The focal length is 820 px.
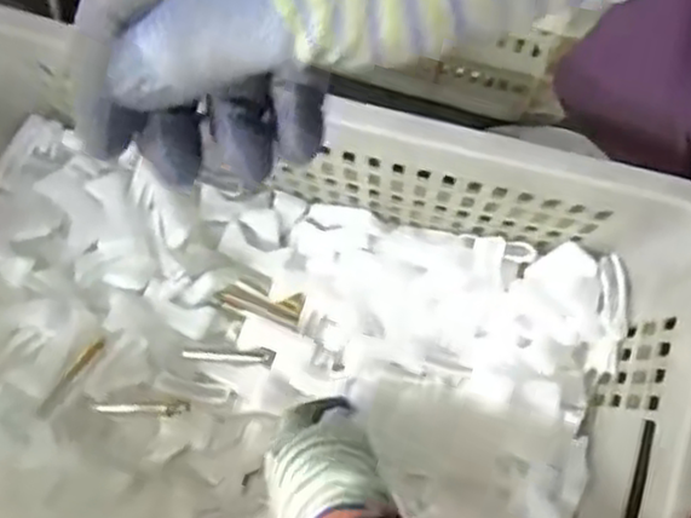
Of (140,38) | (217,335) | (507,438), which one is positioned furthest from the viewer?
(217,335)

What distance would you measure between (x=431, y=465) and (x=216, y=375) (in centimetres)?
18.6

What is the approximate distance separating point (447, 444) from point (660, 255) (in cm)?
20.6

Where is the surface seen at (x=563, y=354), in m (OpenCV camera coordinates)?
(0.162, 0.070, 0.610)

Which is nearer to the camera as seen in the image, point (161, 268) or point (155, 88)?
point (155, 88)

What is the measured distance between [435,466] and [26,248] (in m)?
0.353

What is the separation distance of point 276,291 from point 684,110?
0.342 meters

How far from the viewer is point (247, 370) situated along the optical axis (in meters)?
0.651

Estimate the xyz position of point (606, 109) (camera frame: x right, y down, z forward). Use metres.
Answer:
(0.174, -0.100, 0.548)

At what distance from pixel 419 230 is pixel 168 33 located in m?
0.453

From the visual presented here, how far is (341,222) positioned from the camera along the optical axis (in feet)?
2.221

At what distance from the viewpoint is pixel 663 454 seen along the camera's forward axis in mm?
479

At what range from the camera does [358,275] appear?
2.167 feet

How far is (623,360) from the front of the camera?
571mm

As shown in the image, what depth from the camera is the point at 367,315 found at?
651 mm

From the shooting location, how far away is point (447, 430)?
0.608 m

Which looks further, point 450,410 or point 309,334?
point 309,334

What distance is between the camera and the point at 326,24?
20.2 cm

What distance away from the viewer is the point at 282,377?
641 millimetres

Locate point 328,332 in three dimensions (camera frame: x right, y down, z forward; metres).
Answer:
(-0.014, 0.059, 0.664)

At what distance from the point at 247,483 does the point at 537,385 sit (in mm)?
247

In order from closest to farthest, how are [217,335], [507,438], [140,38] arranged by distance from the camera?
[140,38] < [507,438] < [217,335]
